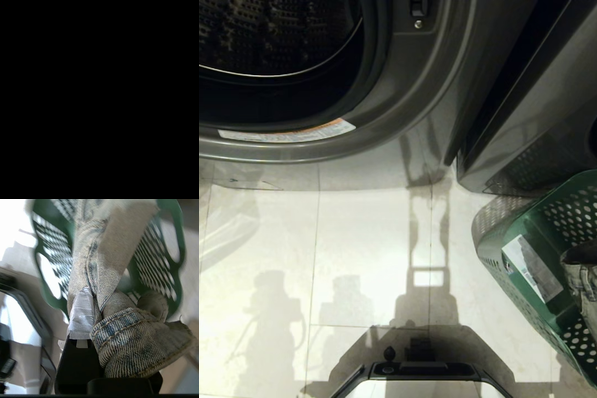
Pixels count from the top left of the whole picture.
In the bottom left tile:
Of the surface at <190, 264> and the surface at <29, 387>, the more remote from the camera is the surface at <190, 264>.
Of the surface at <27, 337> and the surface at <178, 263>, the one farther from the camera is the surface at <27, 337>.
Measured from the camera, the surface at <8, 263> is 67.8 centimetres away.
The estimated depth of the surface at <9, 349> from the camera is 51.7 centimetres.
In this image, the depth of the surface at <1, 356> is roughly 50.8 centimetres.
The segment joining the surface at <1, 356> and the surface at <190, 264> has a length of 75.3 centimetres.
